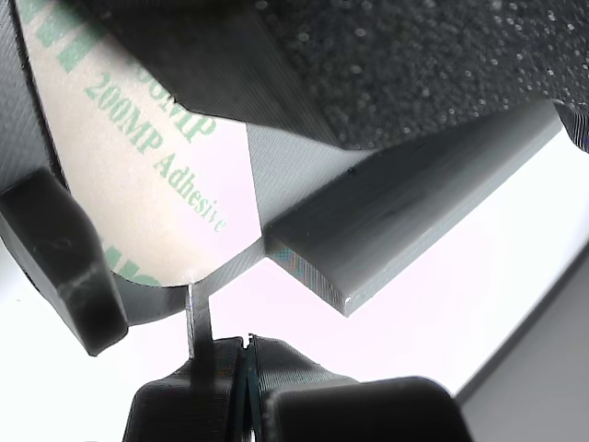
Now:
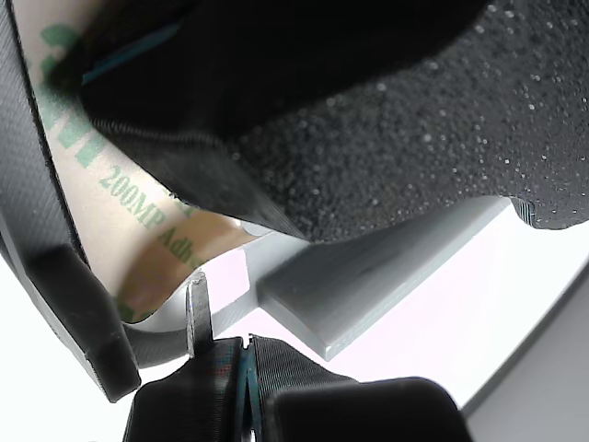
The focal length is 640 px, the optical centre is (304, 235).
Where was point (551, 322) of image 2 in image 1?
[554, 298]
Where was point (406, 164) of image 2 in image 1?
[467, 40]
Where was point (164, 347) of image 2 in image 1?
[158, 300]
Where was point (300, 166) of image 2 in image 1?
[342, 27]
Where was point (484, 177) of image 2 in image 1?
[550, 72]
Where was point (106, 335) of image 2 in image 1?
[84, 268]
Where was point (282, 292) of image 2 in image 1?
[295, 237]
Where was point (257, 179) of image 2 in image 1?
[285, 44]
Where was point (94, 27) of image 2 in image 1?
out of view
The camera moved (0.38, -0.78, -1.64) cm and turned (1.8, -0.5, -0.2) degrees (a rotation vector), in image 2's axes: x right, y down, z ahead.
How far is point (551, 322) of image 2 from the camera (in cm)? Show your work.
Match in image 1: (554, 298)
Lens distortion: too large to triangulate
Depth ≈ 73.9 cm
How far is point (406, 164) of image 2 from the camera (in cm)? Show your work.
Match in image 1: (467, 40)
Lens distortion: too large to triangulate
Depth ≈ 6.9 cm
